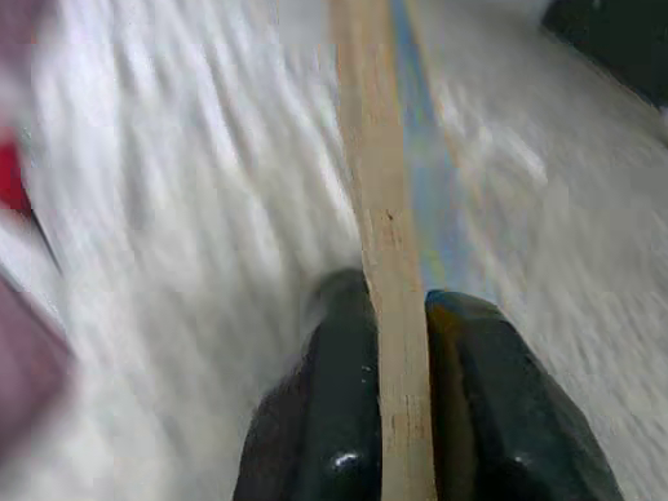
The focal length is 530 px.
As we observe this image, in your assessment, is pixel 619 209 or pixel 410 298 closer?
pixel 410 298

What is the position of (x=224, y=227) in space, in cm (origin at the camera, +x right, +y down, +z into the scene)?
(-5.8, -1.2, 28.0)

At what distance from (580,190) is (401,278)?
518mm

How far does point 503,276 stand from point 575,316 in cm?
5.5

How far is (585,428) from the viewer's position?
61mm

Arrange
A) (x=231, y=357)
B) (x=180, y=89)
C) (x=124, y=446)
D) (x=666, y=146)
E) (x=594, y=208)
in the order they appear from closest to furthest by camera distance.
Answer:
(x=124, y=446), (x=231, y=357), (x=180, y=89), (x=594, y=208), (x=666, y=146)

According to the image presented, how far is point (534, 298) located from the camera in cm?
33.8

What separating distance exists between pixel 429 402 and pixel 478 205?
0.37 meters

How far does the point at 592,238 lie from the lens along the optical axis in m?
0.45

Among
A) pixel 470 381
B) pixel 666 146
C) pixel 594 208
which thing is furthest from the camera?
pixel 666 146

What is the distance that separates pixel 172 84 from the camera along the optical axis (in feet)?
1.27

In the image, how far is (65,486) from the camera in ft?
0.51

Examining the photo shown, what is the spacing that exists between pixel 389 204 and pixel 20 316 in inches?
5.76

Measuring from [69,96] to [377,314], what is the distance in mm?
316

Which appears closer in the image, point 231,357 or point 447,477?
point 447,477

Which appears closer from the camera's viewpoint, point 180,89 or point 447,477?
point 447,477

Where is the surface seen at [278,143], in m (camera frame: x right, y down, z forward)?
(-0.039, -0.075, 0.375)

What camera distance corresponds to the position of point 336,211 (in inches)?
13.13

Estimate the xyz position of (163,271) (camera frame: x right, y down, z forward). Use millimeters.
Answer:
(-77, 10, 240)

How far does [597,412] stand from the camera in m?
0.27

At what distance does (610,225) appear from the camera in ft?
1.60

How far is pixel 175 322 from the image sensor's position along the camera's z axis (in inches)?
8.61
